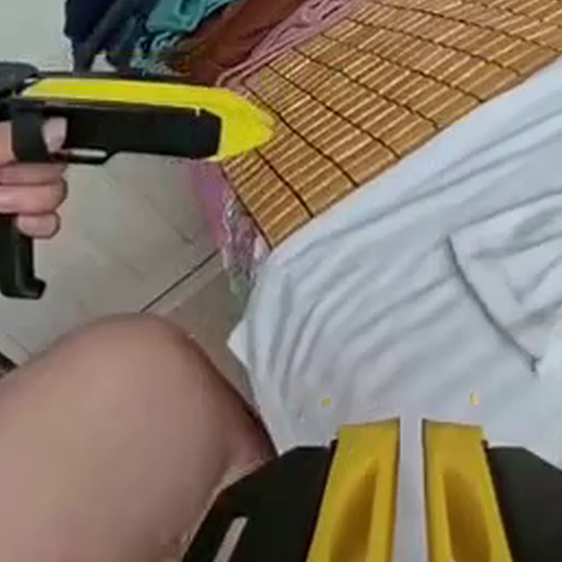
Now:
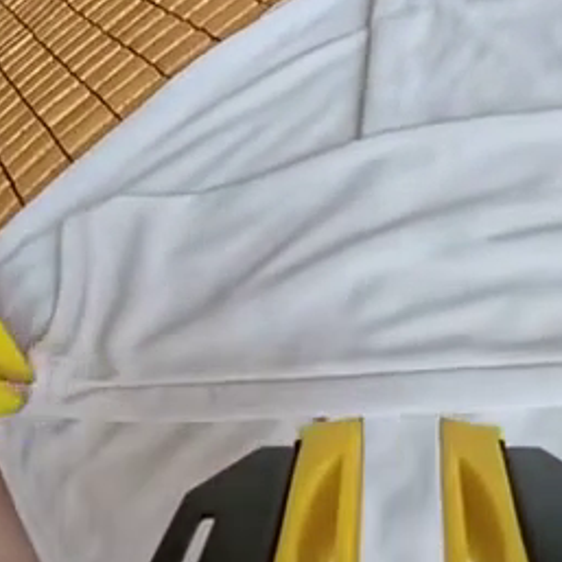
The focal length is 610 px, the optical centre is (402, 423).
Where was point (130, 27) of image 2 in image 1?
[403, 91]
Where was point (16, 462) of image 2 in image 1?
[286, 423]
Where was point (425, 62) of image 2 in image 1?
out of view
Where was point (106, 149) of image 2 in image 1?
[388, 180]
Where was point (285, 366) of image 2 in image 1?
[551, 344]
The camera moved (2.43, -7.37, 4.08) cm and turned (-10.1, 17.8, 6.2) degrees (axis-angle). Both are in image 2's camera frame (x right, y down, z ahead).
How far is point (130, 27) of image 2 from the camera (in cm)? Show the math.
In image 1: (403, 91)
Lens distortion: too large to triangulate
Depth by eye ≈ 39.4 cm
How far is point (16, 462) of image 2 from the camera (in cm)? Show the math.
In image 1: (286, 423)
Lens distortion: too large to triangulate
Depth by eye ≈ 30.1 cm
